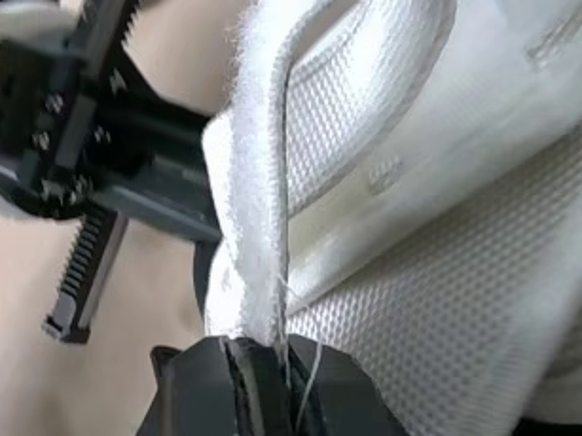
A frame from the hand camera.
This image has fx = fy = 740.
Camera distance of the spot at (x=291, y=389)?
Around 8.1 cm.
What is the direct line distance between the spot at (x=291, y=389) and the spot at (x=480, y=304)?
About 3.6 cm, straight-line.
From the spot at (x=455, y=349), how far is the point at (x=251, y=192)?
Approximately 3.6 cm.
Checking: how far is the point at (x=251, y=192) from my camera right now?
Close to 9.6 cm.
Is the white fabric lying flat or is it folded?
The white fabric is folded over itself rather than lying flat.
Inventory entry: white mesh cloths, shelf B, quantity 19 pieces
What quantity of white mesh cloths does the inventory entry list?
The entry lists 19 pieces.
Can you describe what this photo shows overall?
It is a close-up of white, textured fabric with a fuzzy edge, held near dark gripper fingers at the bottom. On the left there is a black mechanical part with screws and a toothed strip, in front of a plain, pale background.
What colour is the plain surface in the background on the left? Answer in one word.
Beige
